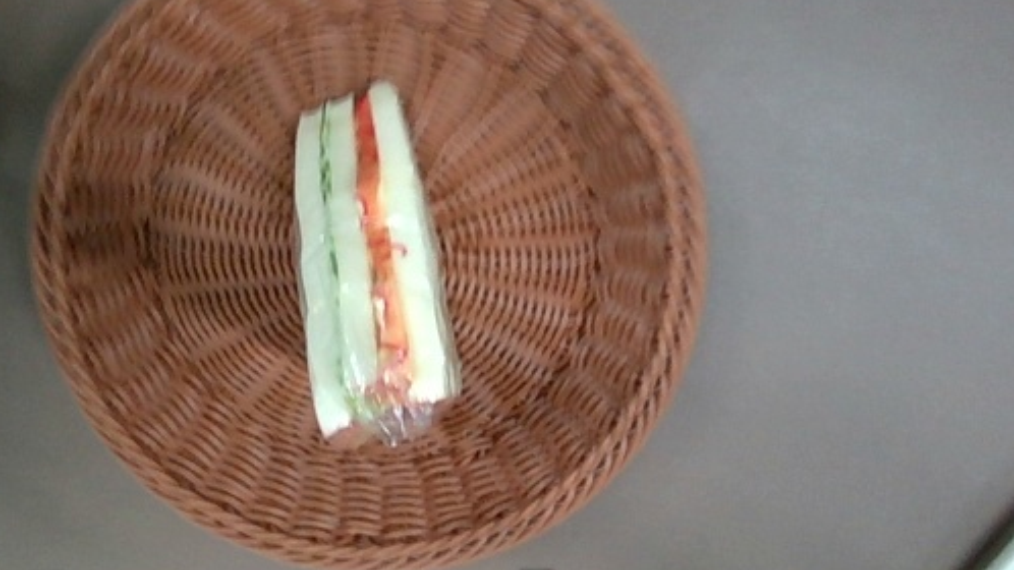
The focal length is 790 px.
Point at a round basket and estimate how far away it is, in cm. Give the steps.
Location: (560, 45)
Edges: (33, 243), (705, 243)
Size in the image = 705 − 33 = 672 px
Actual size ≈ 29.2 cm
Depth = focal length × actual size ÷ size in the image = 790 × 29.2 ÷ 672 = 34.3 cm
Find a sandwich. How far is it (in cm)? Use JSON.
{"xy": [373, 269], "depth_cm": 28.9}
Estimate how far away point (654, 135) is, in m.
0.324
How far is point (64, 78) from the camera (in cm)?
38.1
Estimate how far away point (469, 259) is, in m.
0.374
